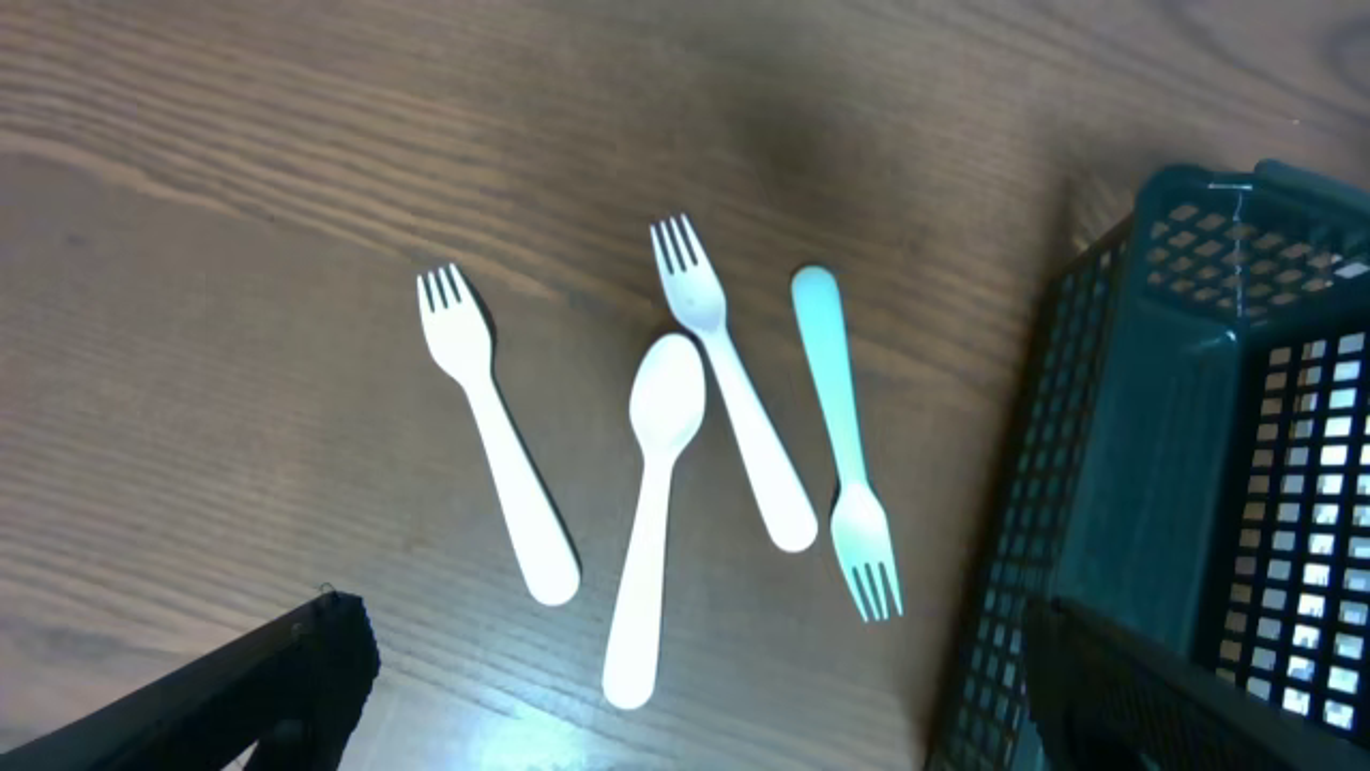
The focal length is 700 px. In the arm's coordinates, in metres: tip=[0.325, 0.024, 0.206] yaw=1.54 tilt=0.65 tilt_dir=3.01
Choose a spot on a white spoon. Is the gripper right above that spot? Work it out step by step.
White spoon: at (668, 386)
Spot straight below the gripper: (645, 553)
Error right in the picture: about 0.009 m
Error up in the picture: about 0.073 m
Picture right, in the arm's axes = (cos(yaw), sin(yaw)) = (cos(1.54), sin(1.54)) = (0.031, 1.000)
Picture up, in the arm's axes = (-sin(yaw), cos(yaw)) = (-1.000, 0.031)
Move = error right * picture right + error up * picture up = 0.009 * (0.031, 1.000) + 0.073 * (-1.000, 0.031) = (-0.073, 0.011) m
New position = tip + move = (0.325, 0.024) + (-0.073, 0.011) = (0.252, 0.035) m
Length of the move = sqrt((-0.073)^2 + 0.011^2) = 0.074 m
Lined up (within 0.02 m)? 0.074 >= 0.02, so no
